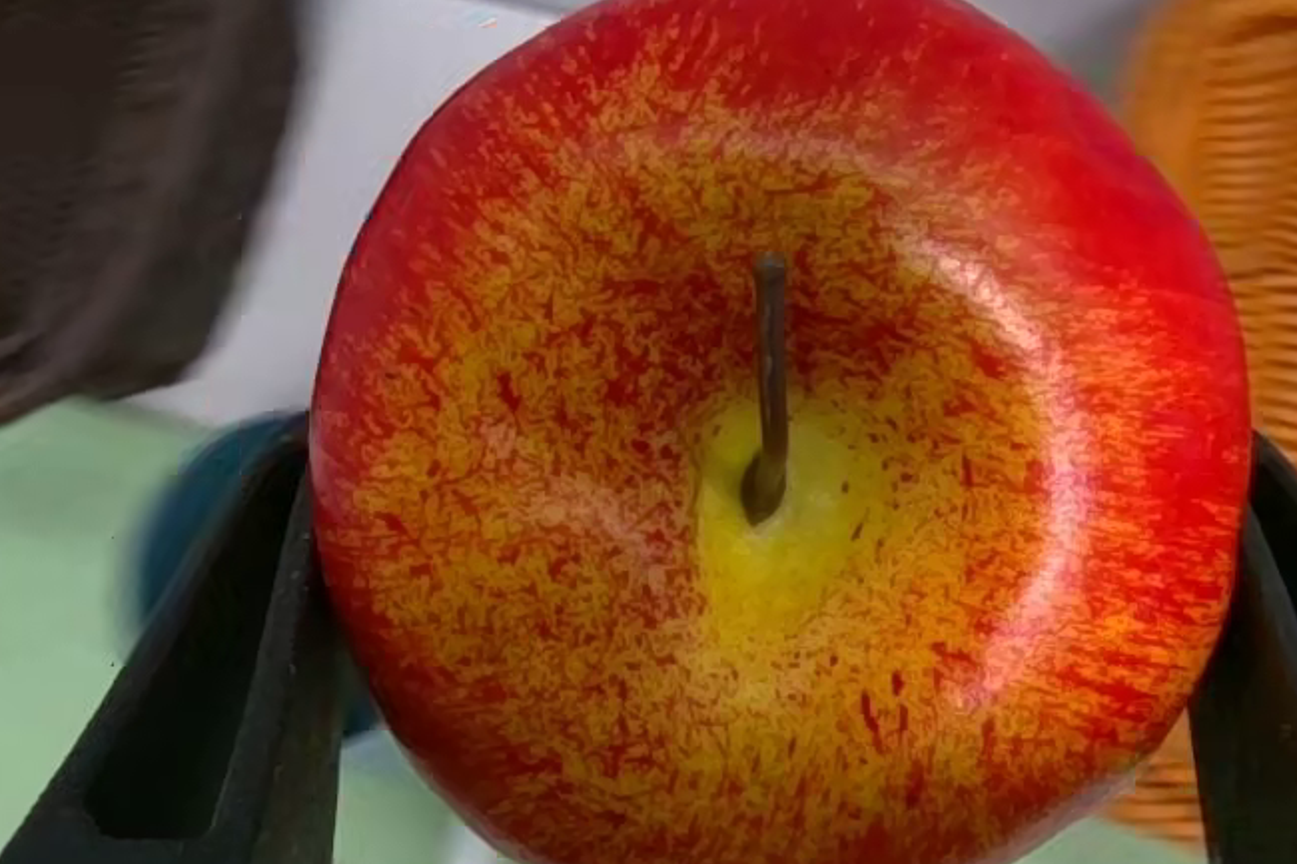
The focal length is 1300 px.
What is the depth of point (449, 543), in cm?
9.1
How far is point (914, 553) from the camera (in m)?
0.089
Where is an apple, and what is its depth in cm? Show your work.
Position in the image: (771, 707)
Endpoints: (312, 441), (1250, 441)
Span in pixels = 1250 − 312 = 938 px
True span ≈ 6.7 cm
Distance = focal length × true span ÷ span in pixels = 1300 × 6.7 ÷ 938 = 9.3 cm
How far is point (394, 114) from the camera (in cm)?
41.5
